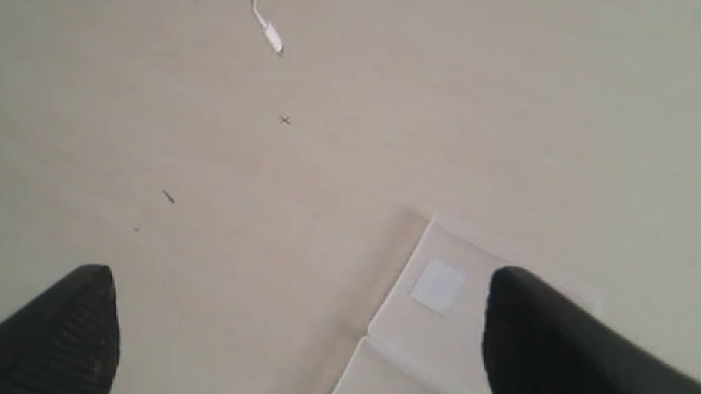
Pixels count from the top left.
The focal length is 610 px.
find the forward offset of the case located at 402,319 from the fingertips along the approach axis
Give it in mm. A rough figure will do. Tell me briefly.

Approx. 223 mm.

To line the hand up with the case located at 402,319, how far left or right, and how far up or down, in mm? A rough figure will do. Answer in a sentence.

The offset is 65 mm to the right and 169 mm down.

